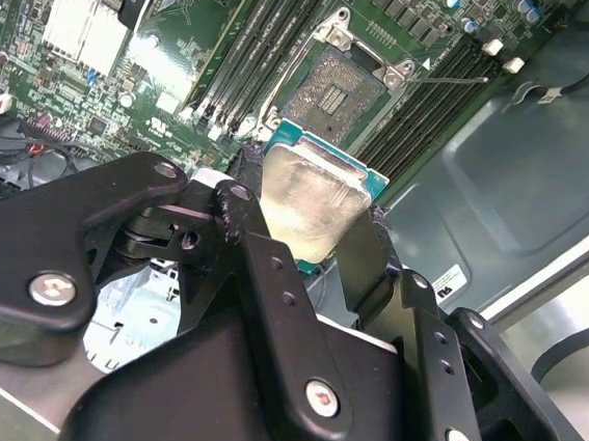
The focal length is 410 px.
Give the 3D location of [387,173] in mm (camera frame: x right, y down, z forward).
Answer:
(73, -36, 324)

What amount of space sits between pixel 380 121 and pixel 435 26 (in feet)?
0.23

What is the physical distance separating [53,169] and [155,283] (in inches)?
5.25

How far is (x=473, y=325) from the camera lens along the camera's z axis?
4.39 inches

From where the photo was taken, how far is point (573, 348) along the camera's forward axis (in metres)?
0.33

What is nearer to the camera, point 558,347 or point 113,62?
point 113,62

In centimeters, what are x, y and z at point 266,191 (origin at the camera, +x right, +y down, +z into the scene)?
(-1.0, -1.0, 14.3)

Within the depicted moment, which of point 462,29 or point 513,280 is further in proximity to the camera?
point 462,29

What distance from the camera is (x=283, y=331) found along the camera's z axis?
0.07m

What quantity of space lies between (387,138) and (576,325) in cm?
21.5

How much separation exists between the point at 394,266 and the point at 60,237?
0.09 m

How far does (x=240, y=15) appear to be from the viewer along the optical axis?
25.4 cm

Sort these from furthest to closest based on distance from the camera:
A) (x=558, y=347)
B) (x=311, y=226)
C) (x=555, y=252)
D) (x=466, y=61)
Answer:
(x=558, y=347) → (x=466, y=61) → (x=555, y=252) → (x=311, y=226)

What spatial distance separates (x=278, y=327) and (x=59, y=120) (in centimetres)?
29.6

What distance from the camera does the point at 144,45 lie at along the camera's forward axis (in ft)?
0.88

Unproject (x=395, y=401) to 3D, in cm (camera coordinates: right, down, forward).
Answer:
(1.9, 3.5, 7.9)

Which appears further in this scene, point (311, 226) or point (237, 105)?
point (237, 105)

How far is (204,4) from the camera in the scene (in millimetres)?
254

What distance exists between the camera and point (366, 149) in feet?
1.02

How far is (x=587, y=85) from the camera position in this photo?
0.23 meters

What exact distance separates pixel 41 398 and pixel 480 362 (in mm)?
96

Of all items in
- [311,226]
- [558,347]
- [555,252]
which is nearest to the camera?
[311,226]

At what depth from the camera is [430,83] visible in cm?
28.4
